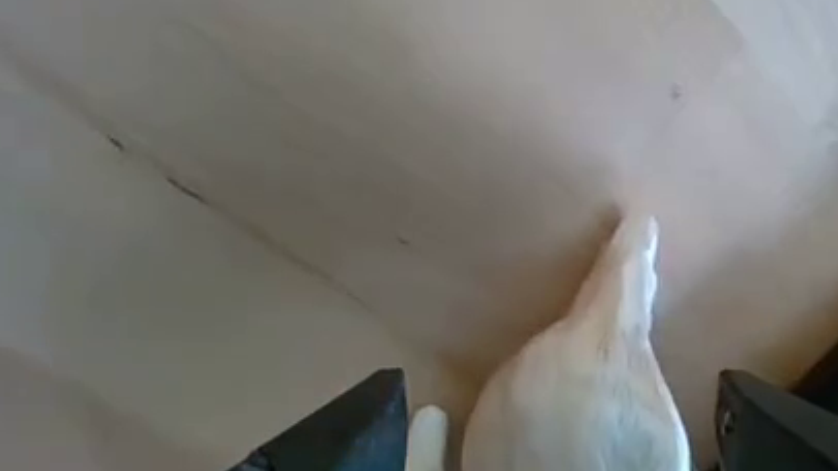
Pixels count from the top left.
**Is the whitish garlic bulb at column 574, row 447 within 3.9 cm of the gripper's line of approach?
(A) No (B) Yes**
(B)

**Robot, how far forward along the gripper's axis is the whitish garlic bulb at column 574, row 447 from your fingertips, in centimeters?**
1.2 cm.

